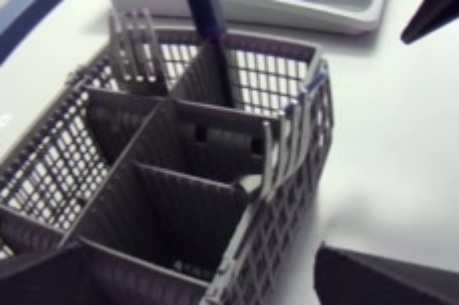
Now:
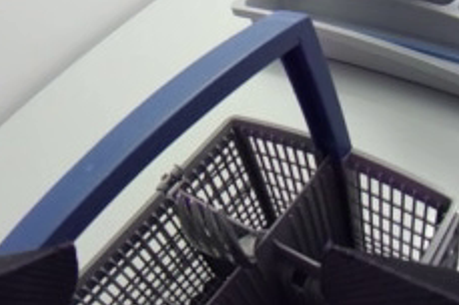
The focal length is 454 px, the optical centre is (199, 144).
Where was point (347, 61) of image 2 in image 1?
hidden
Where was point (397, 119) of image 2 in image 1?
hidden
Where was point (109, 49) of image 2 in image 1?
out of view
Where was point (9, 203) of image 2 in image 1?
out of view
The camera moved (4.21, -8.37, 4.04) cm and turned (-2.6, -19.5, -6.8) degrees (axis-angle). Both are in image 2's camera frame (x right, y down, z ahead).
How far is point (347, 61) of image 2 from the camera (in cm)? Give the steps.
In image 1: hidden, so can't triangulate
Estimated depth: about 45.4 cm
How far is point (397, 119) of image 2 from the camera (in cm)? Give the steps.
In image 1: hidden, so can't triangulate
Estimated depth: about 38.8 cm
